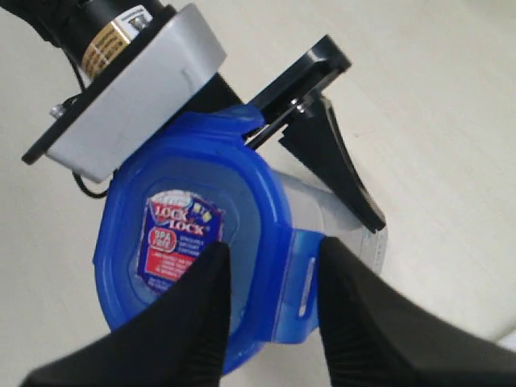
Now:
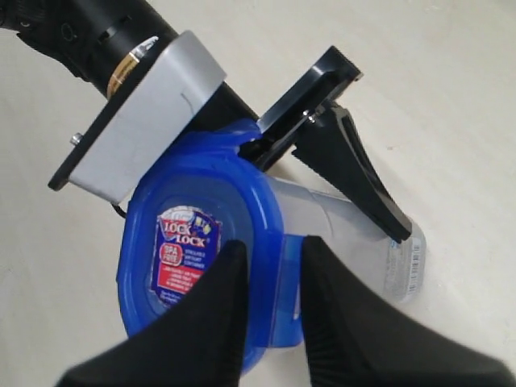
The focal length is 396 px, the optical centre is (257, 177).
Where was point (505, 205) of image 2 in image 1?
[456, 196]
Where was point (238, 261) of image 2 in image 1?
on the gripper
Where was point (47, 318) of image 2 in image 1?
out of view
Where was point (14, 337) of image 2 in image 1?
out of view
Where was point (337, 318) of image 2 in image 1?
on the gripper
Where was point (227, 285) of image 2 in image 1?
on the gripper
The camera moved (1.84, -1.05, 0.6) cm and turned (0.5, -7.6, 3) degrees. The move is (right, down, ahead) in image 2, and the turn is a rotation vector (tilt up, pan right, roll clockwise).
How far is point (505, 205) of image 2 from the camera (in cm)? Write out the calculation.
In image 1: (456, 196)
Lens distortion: small
Without the rotation = (456, 196) rotated by (-0.5, 7.6, -3) degrees = (528, 188)
Shift in x = 528 - 505 = 23 px
Pixels from centre = 528 - 257 = 271 px
Depth = (focal length · move right - pixels from centre · move ahead) / shift = (396 · 1.84 - 271 · 0.6) / 23 = (728.64 - 162.6) / 23 = 566.04 / 23 = 24.6 cm
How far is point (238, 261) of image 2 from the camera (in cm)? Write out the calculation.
In image 1: it moves with the camera, so can't triangulate
Depth ≈ 10.0 cm
